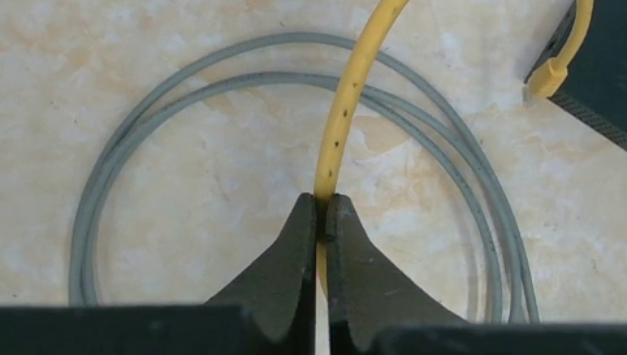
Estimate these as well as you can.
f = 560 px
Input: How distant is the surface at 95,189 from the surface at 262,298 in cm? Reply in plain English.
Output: Somewhere around 30.7 cm.
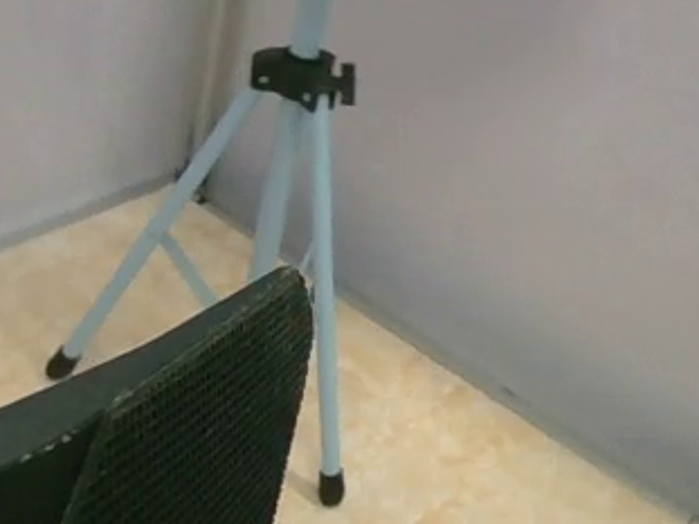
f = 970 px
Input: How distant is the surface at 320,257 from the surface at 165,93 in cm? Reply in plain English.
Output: Somewhere around 41.2 cm.
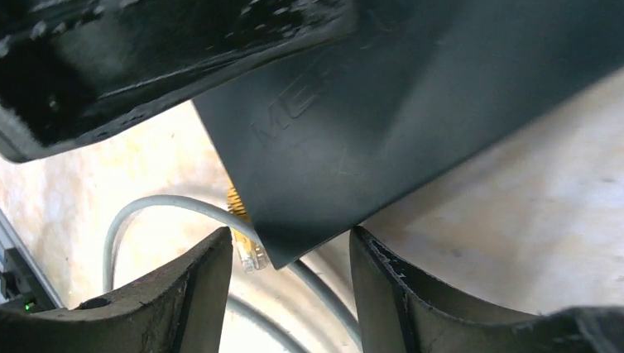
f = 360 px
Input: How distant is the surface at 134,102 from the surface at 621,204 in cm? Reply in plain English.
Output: Somewhere around 13.3 cm.
